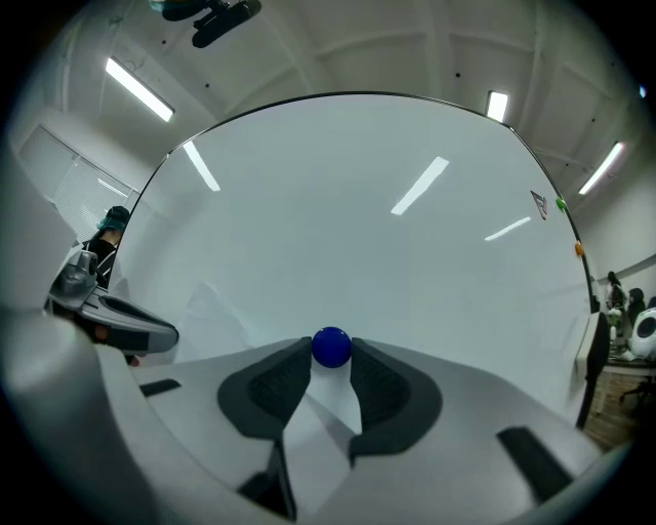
How far does the camera sit from the spot at pixel column 291, row 123, in metres? Tell me briefly.
Its depth is about 0.245 m.

quick check: the spot at pixel column 402, row 133 or the spot at pixel column 474, row 274 closer to cam? Tell me briefly.
The spot at pixel column 474, row 274 is nearer.

Distance from the spot at pixel column 285, row 127 to the spot at pixel column 291, row 123, in metres? Tell me briefly.
Roughly 0.016 m.

For this image, determine the depth of the spot at pixel column 443, row 136. In metres, please. Tell me briefly.
Depth: 0.210 m.

The spot at pixel column 397, row 140 — depth, in metres? Tell me briefly.
Looks like 0.211 m.

